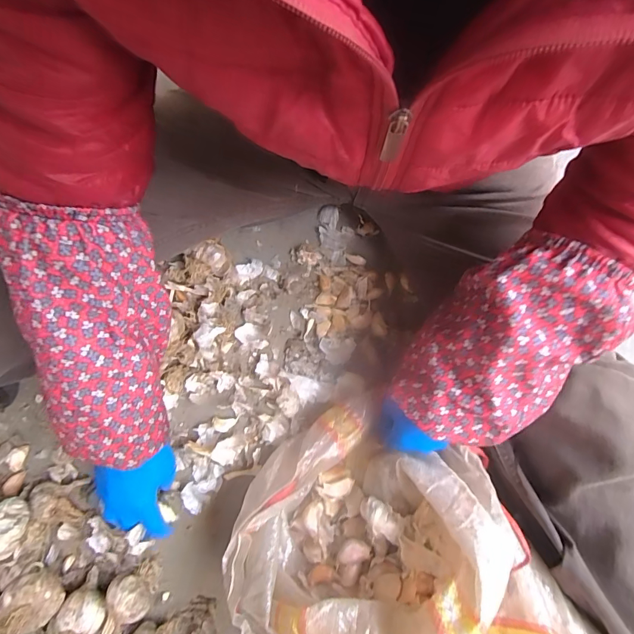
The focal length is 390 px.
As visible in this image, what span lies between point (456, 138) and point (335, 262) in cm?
35.2

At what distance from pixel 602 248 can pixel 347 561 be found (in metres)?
0.36

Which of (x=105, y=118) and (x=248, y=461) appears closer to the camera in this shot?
(x=105, y=118)

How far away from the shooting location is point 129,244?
301 mm

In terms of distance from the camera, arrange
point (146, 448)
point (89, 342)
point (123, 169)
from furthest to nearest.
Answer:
point (146, 448), point (89, 342), point (123, 169)

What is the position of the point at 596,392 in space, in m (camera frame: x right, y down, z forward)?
(0.266, 0.071, 0.376)

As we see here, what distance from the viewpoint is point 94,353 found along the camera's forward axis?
0.31 meters

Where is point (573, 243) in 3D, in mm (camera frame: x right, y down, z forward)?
(198, -57, 300)

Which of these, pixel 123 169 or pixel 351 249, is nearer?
pixel 123 169

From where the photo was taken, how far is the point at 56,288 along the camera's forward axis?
0.28 meters

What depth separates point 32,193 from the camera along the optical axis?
24.7 cm

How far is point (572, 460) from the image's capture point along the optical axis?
0.39m

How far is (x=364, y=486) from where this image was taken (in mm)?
441

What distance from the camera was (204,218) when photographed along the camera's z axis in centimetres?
43.3

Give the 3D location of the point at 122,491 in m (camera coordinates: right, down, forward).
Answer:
(-0.199, 0.177, 0.409)

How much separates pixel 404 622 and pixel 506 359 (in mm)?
227

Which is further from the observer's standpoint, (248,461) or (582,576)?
(248,461)

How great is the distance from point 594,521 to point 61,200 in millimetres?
533

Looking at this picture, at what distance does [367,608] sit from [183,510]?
24.3 cm

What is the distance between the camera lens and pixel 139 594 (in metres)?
0.43

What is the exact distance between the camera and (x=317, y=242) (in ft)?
1.76

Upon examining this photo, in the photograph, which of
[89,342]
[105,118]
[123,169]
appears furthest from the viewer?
[89,342]

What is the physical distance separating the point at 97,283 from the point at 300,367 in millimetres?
275
